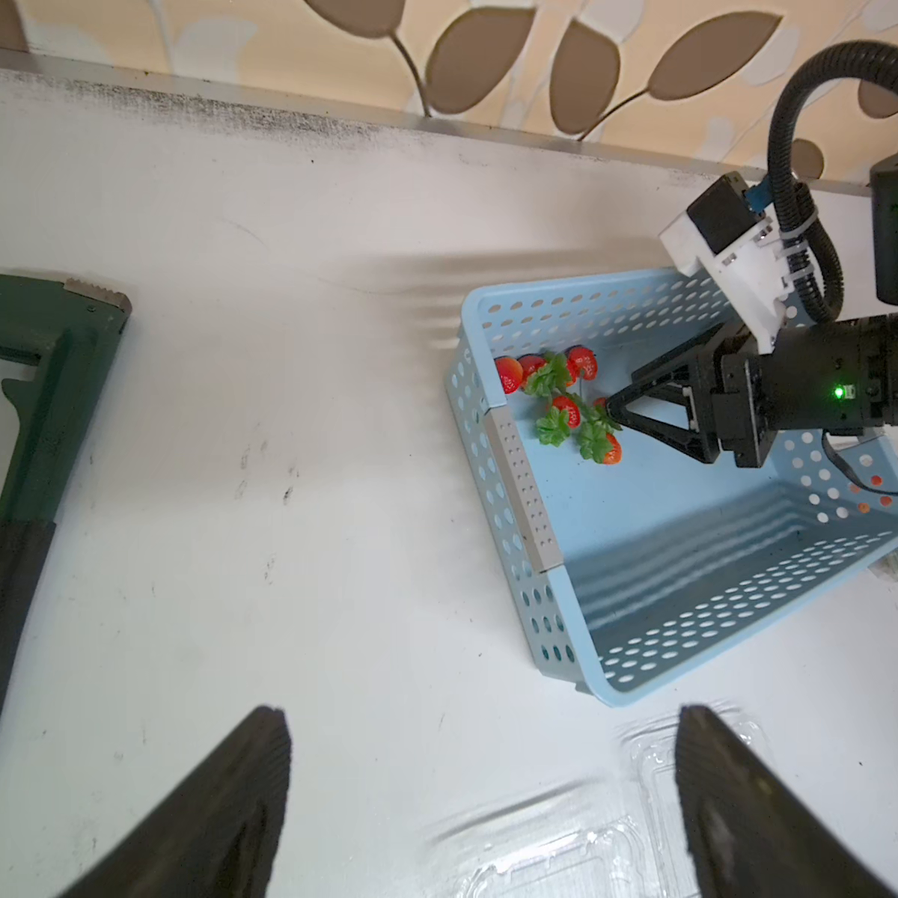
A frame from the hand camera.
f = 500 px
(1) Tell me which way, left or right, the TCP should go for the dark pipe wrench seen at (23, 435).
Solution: left
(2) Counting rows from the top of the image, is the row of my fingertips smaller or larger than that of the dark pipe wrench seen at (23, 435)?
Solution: larger
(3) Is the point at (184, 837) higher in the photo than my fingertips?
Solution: no
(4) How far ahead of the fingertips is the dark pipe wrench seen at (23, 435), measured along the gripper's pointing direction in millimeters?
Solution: 152mm
